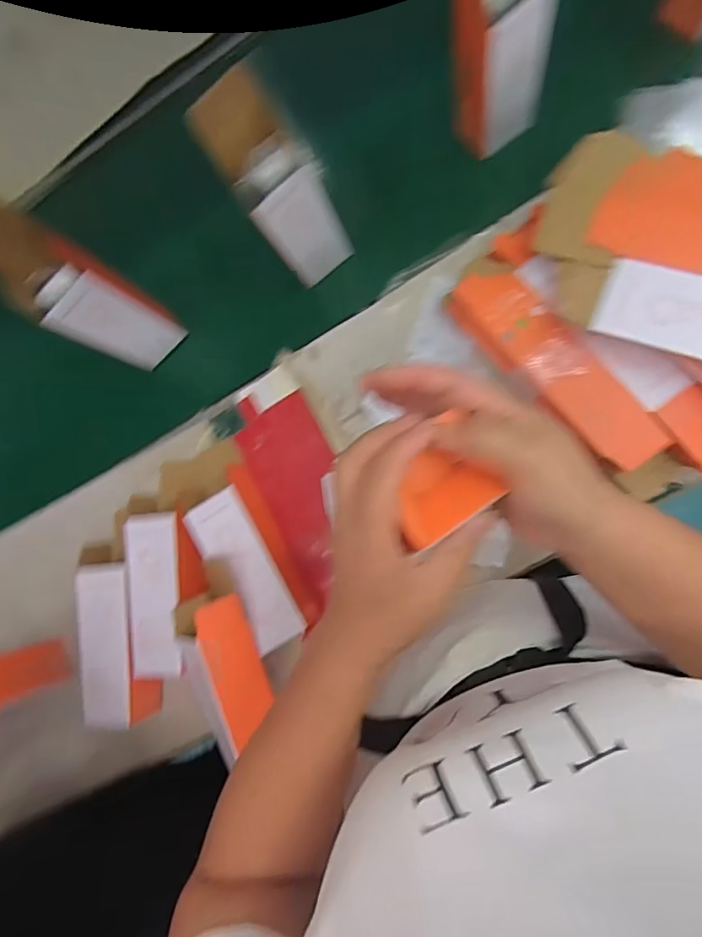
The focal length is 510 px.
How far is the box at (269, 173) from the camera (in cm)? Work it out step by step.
Edge pixels: (213, 84), (338, 267)
Actual span ≈ 22.1 cm
Apparent span = √((338 - 213)² + (267 - 84)²) = 222 px
Distance = focal length · actual span / apparent span = 510 · 22.1 / 222 = 50.8 cm
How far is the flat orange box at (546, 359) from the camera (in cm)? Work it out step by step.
Edge pixels: (463, 276), (649, 461)
Actual span ≈ 23.8 cm
Apparent span = √((649 - 463)² + (461 - 276)²) = 262 px
Distance = focal length · actual span / apparent span = 510 · 23.8 / 262 = 46.3 cm
